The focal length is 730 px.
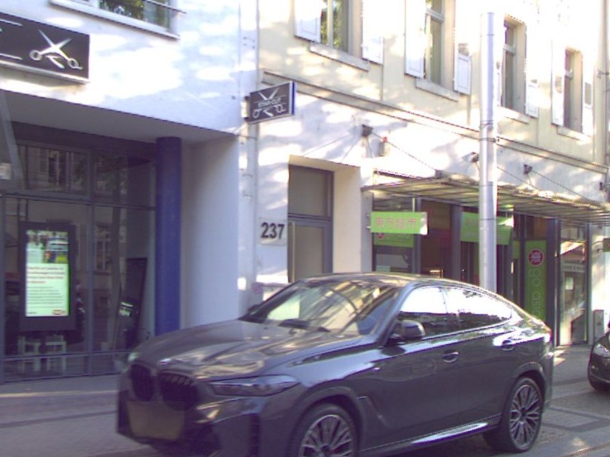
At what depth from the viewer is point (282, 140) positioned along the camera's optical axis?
1173 centimetres

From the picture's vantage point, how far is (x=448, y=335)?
6.55m

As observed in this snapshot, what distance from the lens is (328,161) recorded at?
42.9 feet

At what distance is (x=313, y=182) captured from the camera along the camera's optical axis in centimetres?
1362

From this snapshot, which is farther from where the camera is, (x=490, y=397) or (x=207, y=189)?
(x=207, y=189)

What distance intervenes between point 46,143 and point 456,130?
333 inches

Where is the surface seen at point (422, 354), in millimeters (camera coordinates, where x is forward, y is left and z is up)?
(6151, -959, -1003)

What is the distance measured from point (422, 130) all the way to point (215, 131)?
15.9 ft

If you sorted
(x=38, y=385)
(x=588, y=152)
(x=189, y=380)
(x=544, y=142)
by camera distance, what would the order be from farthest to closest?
(x=588, y=152) > (x=544, y=142) > (x=38, y=385) > (x=189, y=380)

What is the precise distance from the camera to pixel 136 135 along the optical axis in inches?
447

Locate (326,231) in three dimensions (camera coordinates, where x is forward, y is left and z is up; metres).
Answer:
(13.38, -0.36, -0.06)

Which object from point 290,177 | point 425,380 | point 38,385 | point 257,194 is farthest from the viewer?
point 290,177

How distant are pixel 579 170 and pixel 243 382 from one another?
16077mm

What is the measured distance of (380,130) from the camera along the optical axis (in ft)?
44.6

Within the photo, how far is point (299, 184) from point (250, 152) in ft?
8.16

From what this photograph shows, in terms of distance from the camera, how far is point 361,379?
552 cm

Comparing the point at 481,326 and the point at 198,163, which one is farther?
the point at 198,163

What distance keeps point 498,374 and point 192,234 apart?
6174mm

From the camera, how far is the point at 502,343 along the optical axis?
7.13m

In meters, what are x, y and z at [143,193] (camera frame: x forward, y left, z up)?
(12.27, 2.75, 0.57)

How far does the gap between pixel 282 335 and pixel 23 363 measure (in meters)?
7.37

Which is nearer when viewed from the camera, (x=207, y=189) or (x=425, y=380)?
(x=425, y=380)

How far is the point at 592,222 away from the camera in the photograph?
20.1 metres
